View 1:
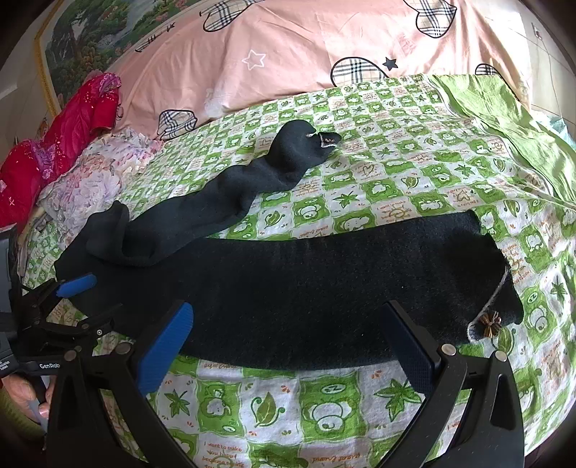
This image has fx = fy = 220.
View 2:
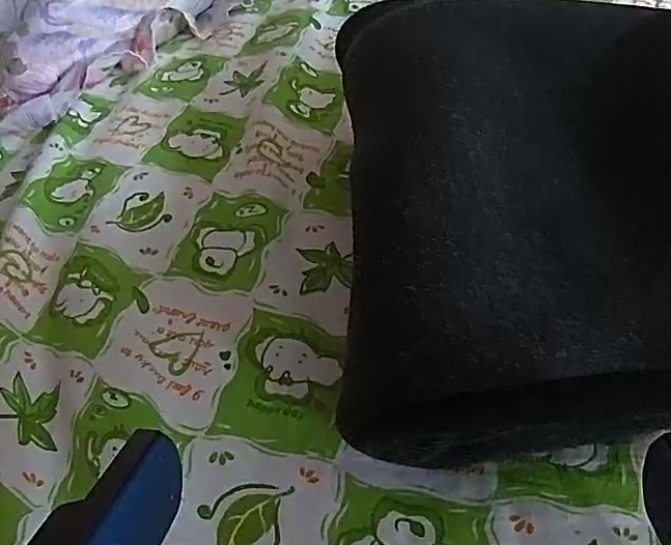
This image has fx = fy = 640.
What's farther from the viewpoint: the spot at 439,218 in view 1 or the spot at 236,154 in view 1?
The spot at 236,154 in view 1
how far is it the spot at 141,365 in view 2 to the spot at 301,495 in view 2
About 6.6 cm
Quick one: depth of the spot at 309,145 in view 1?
About 32.8 cm
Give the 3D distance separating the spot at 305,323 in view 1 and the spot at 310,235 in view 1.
About 9.2 cm
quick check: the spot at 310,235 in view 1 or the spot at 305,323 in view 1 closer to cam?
The spot at 305,323 in view 1
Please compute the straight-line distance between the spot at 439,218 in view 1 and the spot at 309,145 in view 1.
About 23.6 cm
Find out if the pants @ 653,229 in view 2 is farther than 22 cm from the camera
No
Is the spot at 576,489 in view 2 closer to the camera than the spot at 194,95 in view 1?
Yes
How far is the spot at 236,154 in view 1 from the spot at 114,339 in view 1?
About 37.6 cm
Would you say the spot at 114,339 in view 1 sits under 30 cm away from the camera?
Yes
